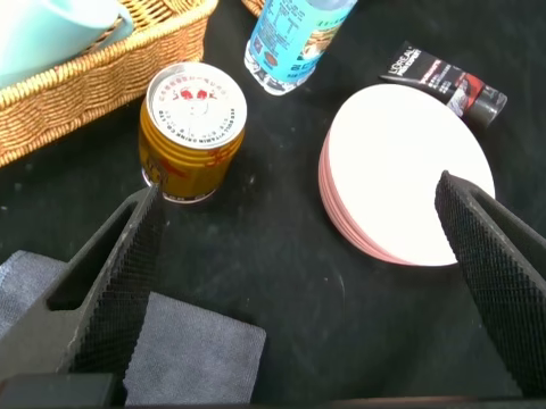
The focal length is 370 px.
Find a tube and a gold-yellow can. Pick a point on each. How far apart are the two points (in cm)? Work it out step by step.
Tube: pixel (420, 72), depth ≈ 39.1 cm
Gold-yellow can: pixel (195, 106), depth ≈ 21.6 cm
Offset across the image ≈ 22.1 cm
Depth offset = 39.1 - 21.6 = 17.5 cm
Total distance = sqrt(offset across the image^2 + depth offset^2) = sqrt(22.1^2 + 17.5^2) = 28.2 cm
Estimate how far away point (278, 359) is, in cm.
26.8
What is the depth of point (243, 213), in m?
0.30
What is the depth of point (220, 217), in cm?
29.1
